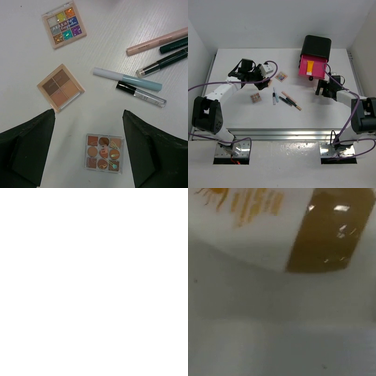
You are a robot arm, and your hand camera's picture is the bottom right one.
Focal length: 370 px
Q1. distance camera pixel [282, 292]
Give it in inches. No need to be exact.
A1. 7 inches

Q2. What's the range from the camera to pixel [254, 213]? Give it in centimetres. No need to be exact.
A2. 17 centimetres

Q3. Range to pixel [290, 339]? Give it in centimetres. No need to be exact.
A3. 19 centimetres

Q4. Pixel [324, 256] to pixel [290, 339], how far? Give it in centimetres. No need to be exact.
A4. 5 centimetres

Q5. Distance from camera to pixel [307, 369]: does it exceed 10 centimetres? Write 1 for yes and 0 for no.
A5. 1

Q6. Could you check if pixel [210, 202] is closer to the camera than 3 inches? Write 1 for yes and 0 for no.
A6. 0

